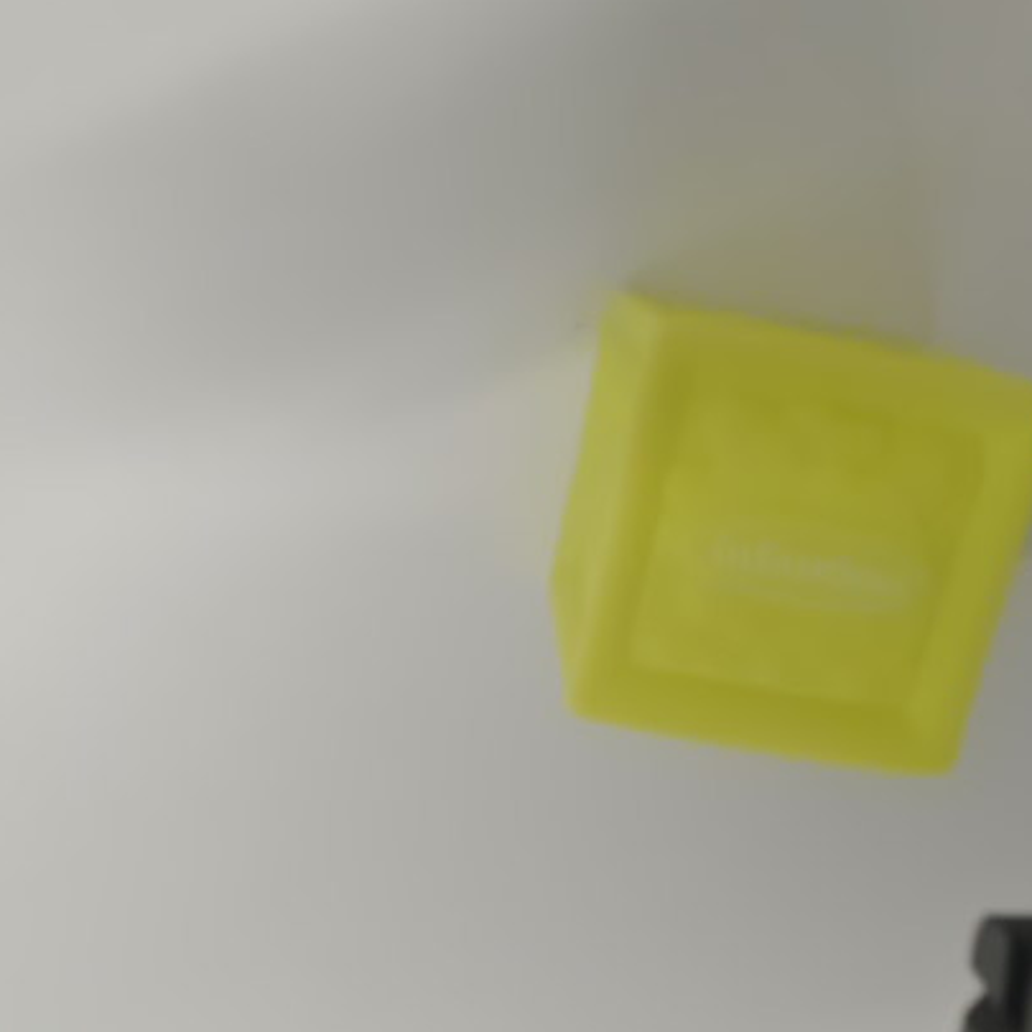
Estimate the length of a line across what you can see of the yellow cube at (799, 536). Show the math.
True span ~ 5.5 cm
Opposite edges: (756, 749), (840, 337)
Apparent span = sqrt((840 - 756)**2 + (749 - 337)**2) = 420 px
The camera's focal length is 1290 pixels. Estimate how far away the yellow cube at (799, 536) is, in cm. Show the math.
Distance = focal length * true span / apparent span = 1290 * 5.5 / 420 = 16.9 cm
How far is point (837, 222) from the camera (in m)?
0.203
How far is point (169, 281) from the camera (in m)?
0.206
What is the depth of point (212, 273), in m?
0.206
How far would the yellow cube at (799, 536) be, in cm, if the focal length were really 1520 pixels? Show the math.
Distance = focal length * true span / apparent span = 1520 * 5.5 / 420 = 19.9 cm
